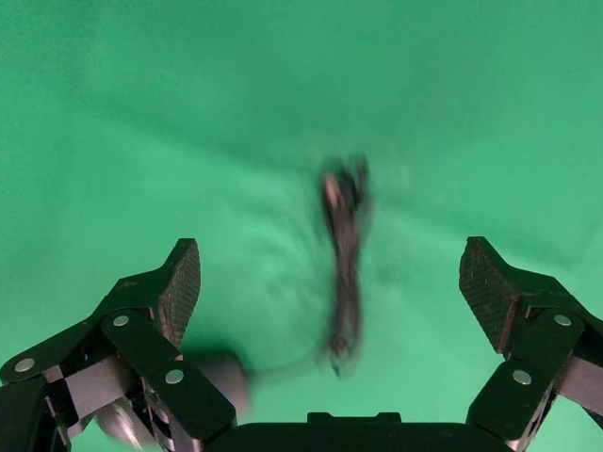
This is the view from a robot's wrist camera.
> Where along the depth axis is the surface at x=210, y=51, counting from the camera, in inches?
9.0 inches
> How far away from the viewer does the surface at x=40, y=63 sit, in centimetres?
22.3 centimetres
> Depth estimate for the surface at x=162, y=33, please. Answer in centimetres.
22.4 centimetres
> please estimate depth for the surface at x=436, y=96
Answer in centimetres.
24.7 centimetres
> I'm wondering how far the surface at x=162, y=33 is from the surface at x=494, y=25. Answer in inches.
7.4 inches
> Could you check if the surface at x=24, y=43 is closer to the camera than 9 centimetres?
no
